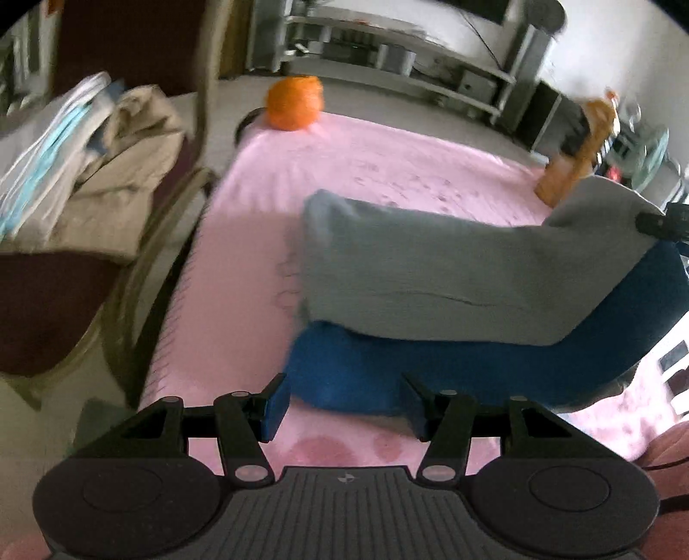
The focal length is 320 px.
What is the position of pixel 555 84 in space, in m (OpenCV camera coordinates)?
(1.649, -1.720, 1.683)

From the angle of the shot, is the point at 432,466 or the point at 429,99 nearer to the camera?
the point at 432,466

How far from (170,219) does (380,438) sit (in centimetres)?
28.5

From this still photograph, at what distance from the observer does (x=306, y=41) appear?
1.636 metres

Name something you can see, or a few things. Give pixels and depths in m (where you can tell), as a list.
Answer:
- sweater (452, 275)
- pink cloth (345, 160): 0.447 m

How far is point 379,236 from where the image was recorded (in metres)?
0.287

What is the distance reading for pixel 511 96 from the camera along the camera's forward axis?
1.777 m

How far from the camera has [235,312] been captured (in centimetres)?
25.5

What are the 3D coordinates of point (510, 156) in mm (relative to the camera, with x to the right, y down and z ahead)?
(1076, -961, 1758)

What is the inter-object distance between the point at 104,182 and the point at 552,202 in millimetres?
720

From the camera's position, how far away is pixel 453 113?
6.564 feet

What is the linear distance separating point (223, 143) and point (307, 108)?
89.2cm

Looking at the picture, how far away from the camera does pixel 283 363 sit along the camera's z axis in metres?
0.238

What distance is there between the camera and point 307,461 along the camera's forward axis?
7.81 inches

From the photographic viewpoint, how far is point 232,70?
1605 millimetres

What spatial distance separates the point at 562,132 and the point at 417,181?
222.6 cm

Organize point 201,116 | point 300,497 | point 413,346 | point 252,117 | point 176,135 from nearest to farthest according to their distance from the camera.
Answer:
point 300,497
point 413,346
point 176,135
point 201,116
point 252,117

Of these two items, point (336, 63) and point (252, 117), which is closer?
point (252, 117)
